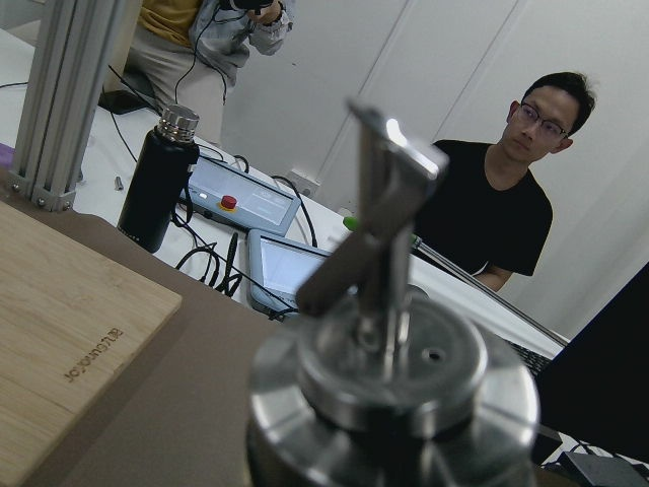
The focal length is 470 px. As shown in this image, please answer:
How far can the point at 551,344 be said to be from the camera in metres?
1.123

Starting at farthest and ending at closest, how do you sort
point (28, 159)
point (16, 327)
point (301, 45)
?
point (301, 45) → point (28, 159) → point (16, 327)

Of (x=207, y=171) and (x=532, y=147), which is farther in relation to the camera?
(x=532, y=147)

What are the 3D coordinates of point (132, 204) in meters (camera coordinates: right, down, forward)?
(-0.281, -0.055, 0.681)

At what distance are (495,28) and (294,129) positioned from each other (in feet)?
3.387

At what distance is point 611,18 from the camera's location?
1969mm

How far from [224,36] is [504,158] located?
94.6 cm

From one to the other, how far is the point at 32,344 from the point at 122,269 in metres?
0.131

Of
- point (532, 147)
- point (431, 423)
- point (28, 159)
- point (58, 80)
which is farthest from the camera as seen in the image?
point (532, 147)

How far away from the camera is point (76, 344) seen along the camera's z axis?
0.387m

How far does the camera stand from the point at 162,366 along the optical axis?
42.9 cm

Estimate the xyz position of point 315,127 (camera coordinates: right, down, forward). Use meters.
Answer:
(-0.050, -0.581, 2.374)

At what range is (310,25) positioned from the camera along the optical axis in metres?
2.192

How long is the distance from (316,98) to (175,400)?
2094 millimetres

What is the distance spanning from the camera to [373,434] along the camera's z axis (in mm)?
145

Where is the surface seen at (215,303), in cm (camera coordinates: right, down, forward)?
(-12.5, 7.0, 53.2)

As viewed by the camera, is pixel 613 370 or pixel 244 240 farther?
pixel 244 240

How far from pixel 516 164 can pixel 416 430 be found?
134.8 cm

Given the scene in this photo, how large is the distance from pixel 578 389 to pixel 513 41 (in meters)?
1.923

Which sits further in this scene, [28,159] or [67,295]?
[28,159]

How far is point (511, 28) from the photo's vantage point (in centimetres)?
205.2

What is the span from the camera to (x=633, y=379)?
0.545m

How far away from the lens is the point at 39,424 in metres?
0.319
